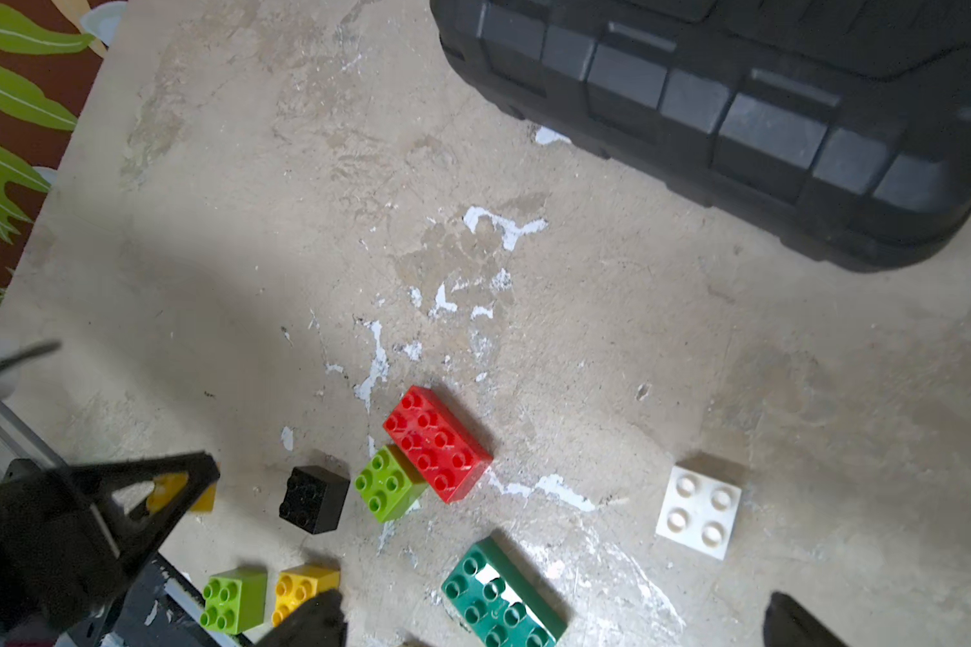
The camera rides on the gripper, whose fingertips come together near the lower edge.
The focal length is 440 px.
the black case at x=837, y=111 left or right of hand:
Right.
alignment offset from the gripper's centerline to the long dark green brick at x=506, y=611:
21 millimeters to the left, then 115 millimeters down.
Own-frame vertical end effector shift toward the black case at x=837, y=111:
Up.
